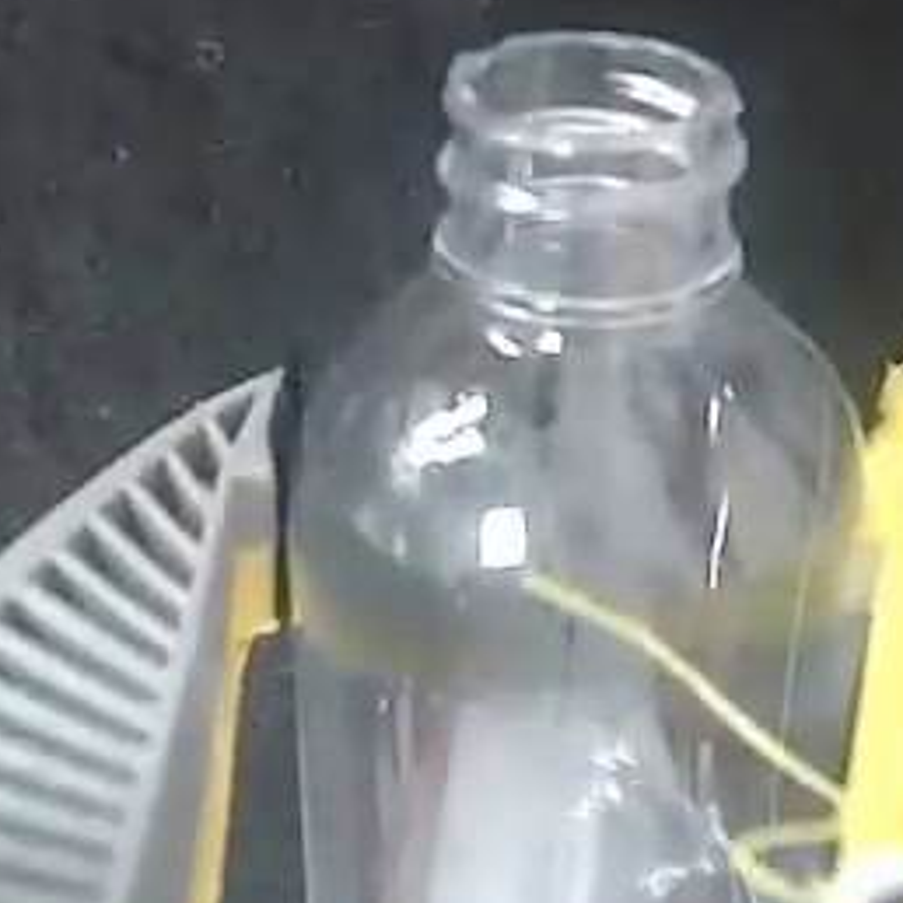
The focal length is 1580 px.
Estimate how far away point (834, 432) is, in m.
0.126
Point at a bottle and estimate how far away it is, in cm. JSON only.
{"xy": [579, 407], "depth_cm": 11.8}
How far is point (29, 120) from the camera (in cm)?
19.4
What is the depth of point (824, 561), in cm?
12.1
